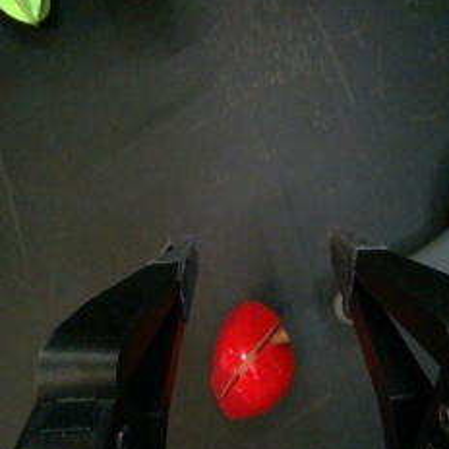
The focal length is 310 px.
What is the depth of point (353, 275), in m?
0.122
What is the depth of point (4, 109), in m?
0.259
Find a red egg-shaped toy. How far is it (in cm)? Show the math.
Position in the image: (254, 359)
Edges: (216, 355), (292, 368)
Size in the image = √((292 − 216)² + (368 − 355)²) = 77 px
Actual size ≈ 4.7 cm
Distance = focal length × actual size ÷ size in the image = 310 × 4.7 ÷ 77 = 18.9 cm
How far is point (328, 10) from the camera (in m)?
0.249
